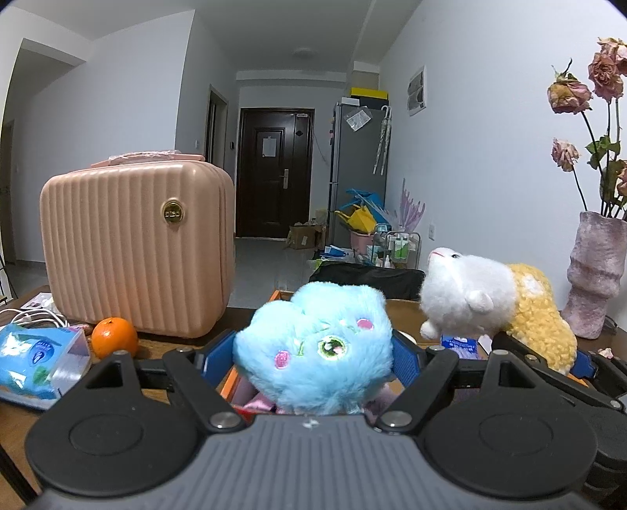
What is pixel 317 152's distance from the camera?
4.417m

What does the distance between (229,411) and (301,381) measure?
0.190ft

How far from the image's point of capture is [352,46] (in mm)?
2827

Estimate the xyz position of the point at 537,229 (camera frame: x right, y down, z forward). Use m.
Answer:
(0.781, -0.114, 0.790)

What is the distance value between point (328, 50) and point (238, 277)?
300.5cm

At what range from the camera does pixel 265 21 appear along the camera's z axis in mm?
2291

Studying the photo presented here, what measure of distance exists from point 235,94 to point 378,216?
3.176 m

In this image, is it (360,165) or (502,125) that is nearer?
(502,125)

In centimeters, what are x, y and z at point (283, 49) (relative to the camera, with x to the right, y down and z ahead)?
(-37.2, -274.8, 304.9)

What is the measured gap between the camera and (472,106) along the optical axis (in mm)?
1155

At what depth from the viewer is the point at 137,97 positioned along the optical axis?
206.6cm

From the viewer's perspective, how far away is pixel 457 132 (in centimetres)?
134.9

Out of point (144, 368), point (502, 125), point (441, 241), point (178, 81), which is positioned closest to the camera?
point (144, 368)

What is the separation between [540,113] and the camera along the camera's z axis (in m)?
0.690

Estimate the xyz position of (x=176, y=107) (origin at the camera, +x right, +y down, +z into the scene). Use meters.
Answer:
(-1.208, -1.376, 2.143)

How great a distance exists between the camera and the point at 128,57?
1929 millimetres

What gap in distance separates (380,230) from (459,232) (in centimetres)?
86.9

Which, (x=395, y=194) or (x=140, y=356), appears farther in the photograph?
(x=395, y=194)

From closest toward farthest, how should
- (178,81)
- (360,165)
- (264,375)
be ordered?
(264,375) < (178,81) < (360,165)

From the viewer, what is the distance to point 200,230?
12.68 inches

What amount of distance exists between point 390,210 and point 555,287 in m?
2.039

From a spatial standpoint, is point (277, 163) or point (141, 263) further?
point (277, 163)

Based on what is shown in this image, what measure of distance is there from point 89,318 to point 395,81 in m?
3.021
